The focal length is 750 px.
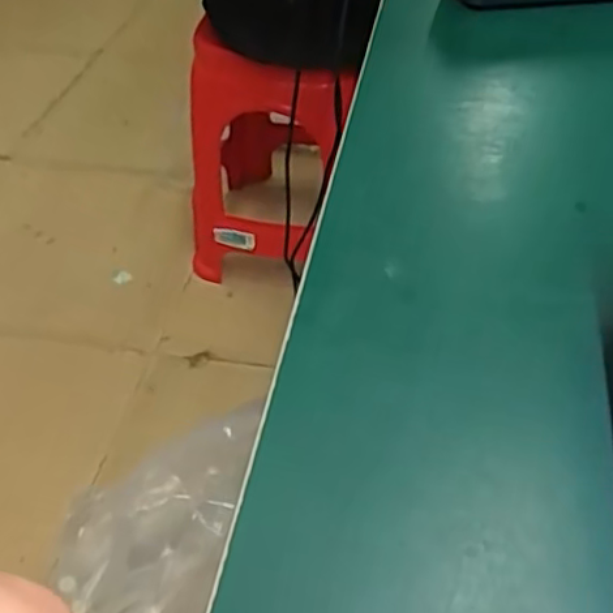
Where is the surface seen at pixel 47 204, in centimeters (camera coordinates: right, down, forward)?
(-51.3, -20.3, 157.8)

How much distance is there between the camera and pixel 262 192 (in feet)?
5.484

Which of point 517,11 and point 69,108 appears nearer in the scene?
point 517,11

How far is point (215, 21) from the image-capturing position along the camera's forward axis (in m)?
1.119

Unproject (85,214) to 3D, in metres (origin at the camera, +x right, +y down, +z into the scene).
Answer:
(-0.436, -0.182, 1.564)

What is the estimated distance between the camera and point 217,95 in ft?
4.089

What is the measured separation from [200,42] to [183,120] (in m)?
0.676

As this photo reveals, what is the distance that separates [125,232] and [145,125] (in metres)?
0.461

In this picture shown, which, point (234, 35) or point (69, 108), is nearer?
point (234, 35)

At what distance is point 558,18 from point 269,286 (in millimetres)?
974

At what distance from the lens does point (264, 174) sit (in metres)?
1.701

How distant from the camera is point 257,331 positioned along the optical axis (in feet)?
4.434

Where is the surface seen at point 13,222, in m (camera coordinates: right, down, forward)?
(-0.563, -0.161, 1.537)

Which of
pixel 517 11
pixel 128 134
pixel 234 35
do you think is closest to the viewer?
pixel 517 11

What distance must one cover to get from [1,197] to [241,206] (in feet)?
1.572

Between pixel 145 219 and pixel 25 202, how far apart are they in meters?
0.247

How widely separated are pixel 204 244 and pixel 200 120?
0.759 feet

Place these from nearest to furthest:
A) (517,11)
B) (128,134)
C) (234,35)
(517,11)
(234,35)
(128,134)

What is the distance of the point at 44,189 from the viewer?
64.53 inches

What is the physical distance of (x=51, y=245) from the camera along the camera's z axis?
1504mm

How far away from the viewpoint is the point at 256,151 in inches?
65.03

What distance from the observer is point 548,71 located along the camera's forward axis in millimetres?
421

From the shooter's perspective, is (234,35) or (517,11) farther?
(234,35)
